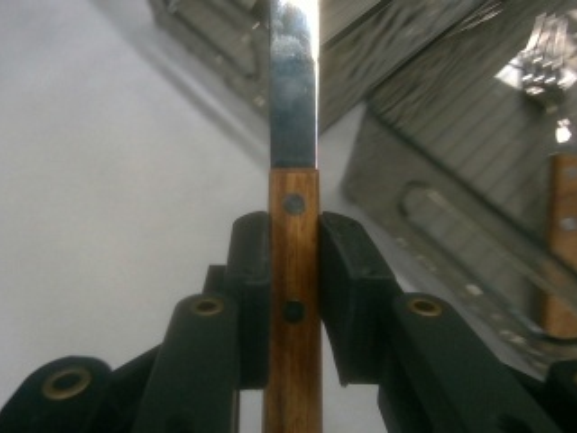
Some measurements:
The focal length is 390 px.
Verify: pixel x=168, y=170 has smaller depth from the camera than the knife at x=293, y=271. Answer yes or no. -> no
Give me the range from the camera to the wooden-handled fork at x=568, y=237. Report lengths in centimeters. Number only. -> 21.4
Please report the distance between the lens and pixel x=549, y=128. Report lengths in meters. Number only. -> 0.242
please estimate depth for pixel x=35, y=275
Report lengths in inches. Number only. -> 7.9
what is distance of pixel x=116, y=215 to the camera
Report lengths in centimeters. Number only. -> 21.4
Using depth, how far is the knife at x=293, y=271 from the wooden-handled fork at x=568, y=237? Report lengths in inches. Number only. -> 7.6
